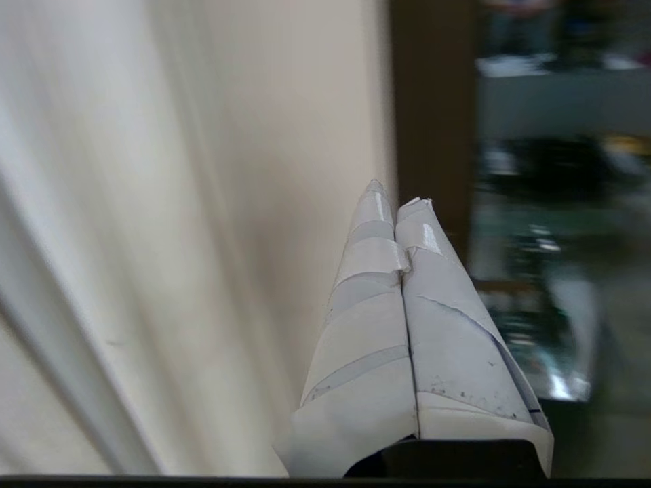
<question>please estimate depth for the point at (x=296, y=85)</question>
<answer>40.1 centimeters</answer>
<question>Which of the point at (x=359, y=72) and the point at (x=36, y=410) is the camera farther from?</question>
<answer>the point at (x=36, y=410)</answer>
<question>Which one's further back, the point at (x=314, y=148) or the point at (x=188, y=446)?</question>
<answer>the point at (x=188, y=446)</answer>
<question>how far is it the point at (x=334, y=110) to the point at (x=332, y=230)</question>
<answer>13.7 centimeters</answer>
